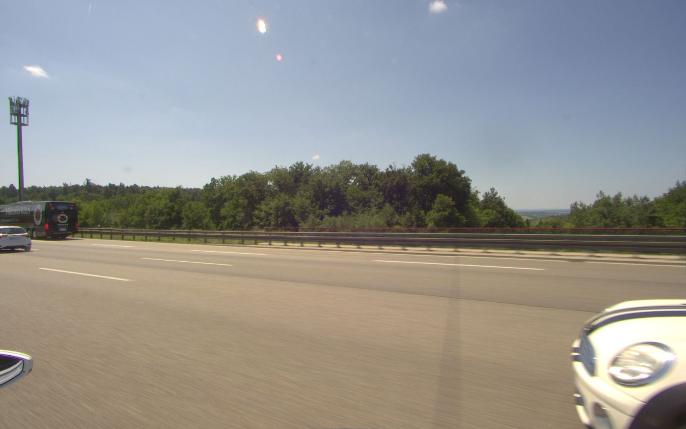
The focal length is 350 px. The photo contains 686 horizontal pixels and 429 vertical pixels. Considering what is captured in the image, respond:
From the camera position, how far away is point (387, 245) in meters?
19.6

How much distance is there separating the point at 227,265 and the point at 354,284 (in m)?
6.45

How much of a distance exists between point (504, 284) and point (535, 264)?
16.6 feet

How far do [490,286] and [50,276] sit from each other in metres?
13.2

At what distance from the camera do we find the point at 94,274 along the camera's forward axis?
1153cm

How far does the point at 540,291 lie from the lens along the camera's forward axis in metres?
7.77

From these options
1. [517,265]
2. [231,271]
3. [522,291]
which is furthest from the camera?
[517,265]

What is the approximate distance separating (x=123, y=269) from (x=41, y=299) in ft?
17.3

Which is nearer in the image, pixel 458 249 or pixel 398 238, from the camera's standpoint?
pixel 458 249

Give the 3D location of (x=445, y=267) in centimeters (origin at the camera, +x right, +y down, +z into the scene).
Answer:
(352, 155, 1207)

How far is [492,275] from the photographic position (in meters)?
10.4

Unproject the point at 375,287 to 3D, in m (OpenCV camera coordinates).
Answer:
(0.77, 1.54, 8.47)

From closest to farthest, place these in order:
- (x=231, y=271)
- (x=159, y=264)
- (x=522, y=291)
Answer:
(x=522, y=291)
(x=231, y=271)
(x=159, y=264)

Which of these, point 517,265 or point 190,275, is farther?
point 517,265

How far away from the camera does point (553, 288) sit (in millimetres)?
8095

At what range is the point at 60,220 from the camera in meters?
32.1

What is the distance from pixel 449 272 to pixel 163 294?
26.2ft

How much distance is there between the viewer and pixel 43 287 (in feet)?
29.9

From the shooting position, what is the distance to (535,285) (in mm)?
8586

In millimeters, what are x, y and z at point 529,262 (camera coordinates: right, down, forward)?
(7217, 1533, 13622)

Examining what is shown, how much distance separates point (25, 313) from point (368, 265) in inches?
376

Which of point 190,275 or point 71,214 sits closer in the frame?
point 190,275

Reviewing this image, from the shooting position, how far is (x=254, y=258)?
1594 cm
